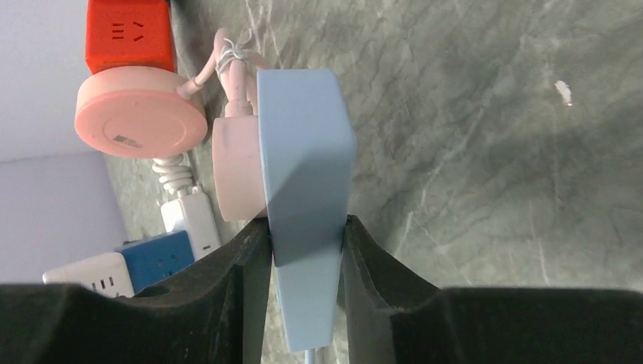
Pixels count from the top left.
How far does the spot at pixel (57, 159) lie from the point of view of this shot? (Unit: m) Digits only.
0.835
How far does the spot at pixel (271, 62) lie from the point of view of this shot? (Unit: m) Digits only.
0.247
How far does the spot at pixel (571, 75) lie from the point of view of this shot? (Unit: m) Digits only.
0.117
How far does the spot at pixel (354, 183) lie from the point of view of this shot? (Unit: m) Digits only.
0.209
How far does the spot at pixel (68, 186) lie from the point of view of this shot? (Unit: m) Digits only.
0.823
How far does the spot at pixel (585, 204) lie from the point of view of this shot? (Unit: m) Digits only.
0.123
